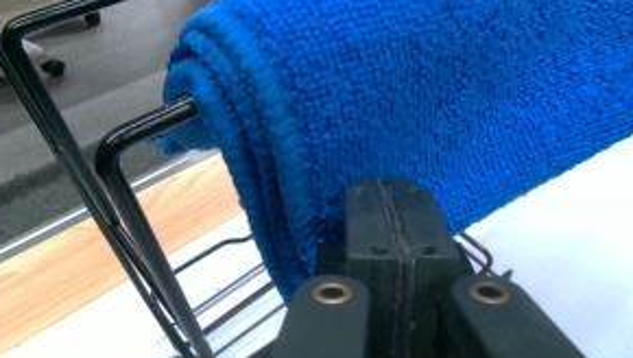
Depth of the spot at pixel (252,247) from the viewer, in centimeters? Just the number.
39
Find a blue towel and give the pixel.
(439,68)
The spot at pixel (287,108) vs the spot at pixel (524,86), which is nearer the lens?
spot at pixel (287,108)
